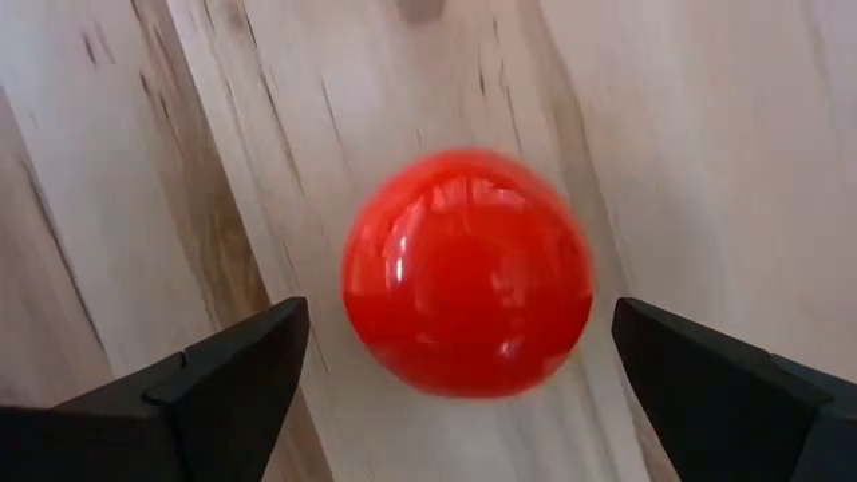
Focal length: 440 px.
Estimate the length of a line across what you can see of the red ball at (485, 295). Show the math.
Real span ≈ 5.5 cm
Edge pixels: (380, 190), (558, 368)
Span in the image = sqrt((558 - 380)^2 + (368 - 190)^2) = 252 px
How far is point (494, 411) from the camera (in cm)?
12.4
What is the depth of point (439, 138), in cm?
11.9
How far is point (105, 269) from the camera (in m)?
0.111
